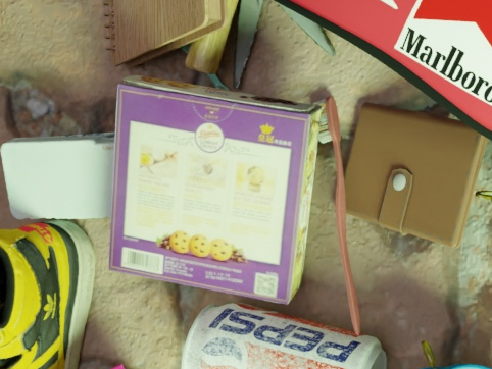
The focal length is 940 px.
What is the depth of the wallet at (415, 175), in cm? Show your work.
Edges: (347, 157), (475, 189)
Actual size parallel to the image plane: about 9.4 cm
Size in pixels = sqrt((475 - 347)^2 + (189 - 157)^2) = 132 px
Depth = focal length * actual size / size in pixels = 940 * 9.4 / 132 = 66.9 cm
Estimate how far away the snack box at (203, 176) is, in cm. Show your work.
Edges: (113, 176), (311, 202)
Actual size parallel to the image plane: about 14.7 cm
Size in pixels = sqrt((311 - 113)^2 + (202 - 176)^2) = 200 px
Depth = focal length * actual size / size in pixels = 940 * 14.7 / 200 = 69.1 cm
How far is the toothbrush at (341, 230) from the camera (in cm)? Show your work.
Edges: (329, 95), (356, 335)
Actual size parallel to the image plane: about 17.8 cm
Size in pixels = sqrt((356 - 329)^2 + (335 - 95)^2) = 242 px
Depth = focal length * actual size / size in pixels = 940 * 17.8 / 242 = 69.1 cm
